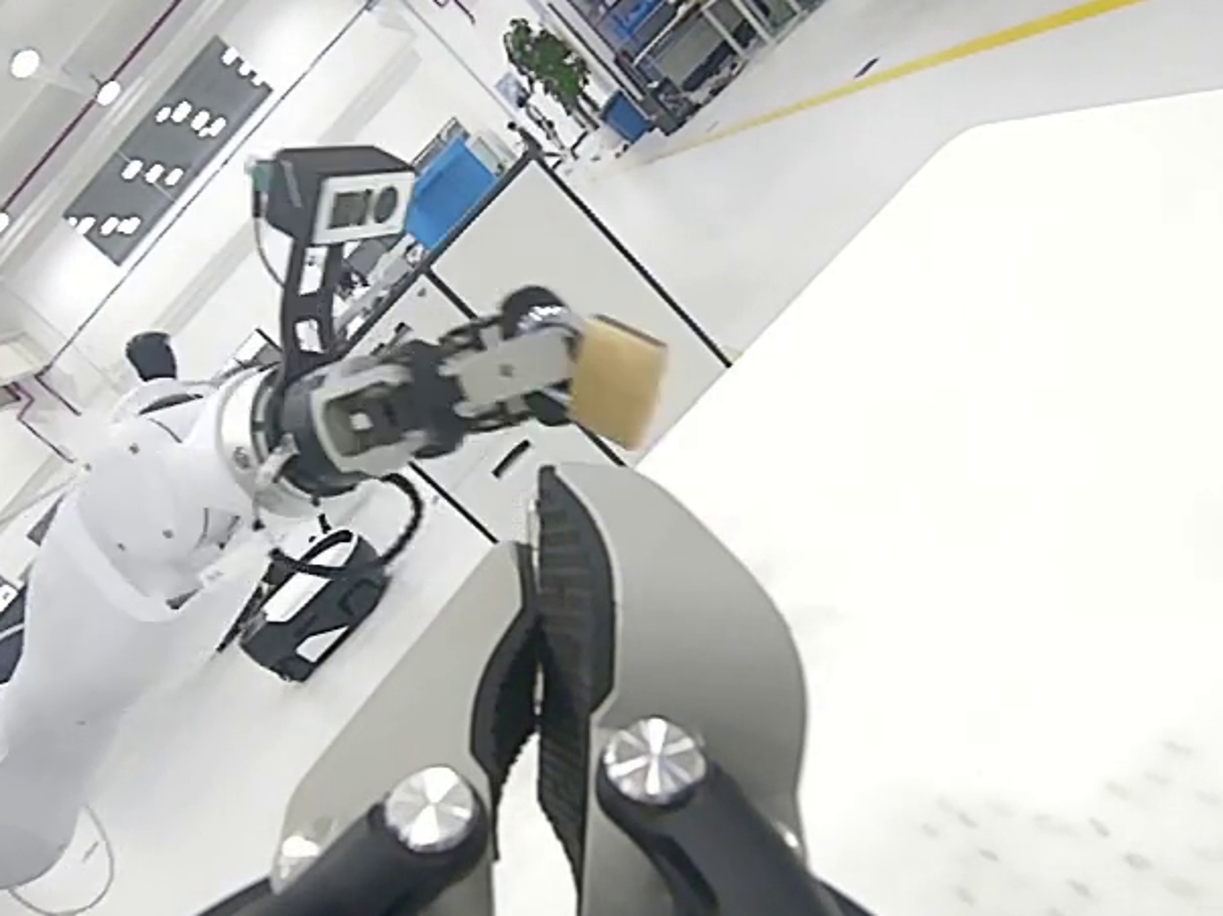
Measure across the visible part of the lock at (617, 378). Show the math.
Physical size ≈ 4.4 cm
Endpoints: (599, 440), (633, 329)
Size in pixels = √((633 − 599)² + (440 − 329)²) = 116 px
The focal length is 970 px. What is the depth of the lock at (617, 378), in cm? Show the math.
Depth = focal length × physical size ÷ size in pixels = 970 × 4.4 ÷ 116 = 36.8 cm
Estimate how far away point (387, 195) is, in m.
0.43
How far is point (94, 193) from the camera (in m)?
6.06
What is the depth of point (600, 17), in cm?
587.1
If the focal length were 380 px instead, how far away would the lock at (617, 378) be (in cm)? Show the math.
Depth = focal length × physical size ÷ size in pixels = 380 × 4.4 ÷ 116 = 14.4 cm
